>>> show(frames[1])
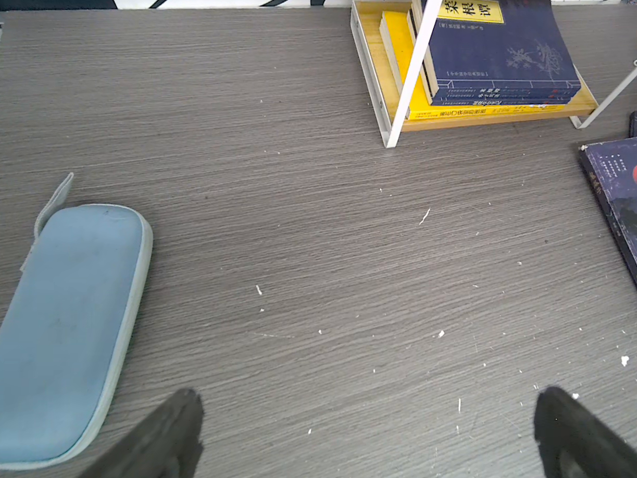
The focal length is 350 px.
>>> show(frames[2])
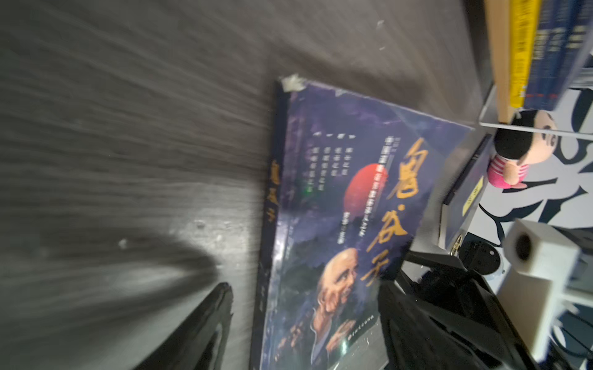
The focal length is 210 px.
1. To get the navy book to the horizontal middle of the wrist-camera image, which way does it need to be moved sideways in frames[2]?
left
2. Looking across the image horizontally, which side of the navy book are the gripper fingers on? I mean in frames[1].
left
